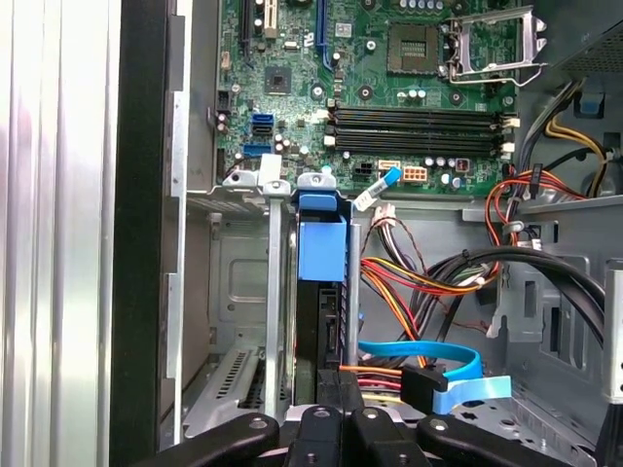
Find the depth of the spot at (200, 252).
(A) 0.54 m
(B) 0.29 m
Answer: B
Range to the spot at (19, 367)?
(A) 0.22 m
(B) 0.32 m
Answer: B
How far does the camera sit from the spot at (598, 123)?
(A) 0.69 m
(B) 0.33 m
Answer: B
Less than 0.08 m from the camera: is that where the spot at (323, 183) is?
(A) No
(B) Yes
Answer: A
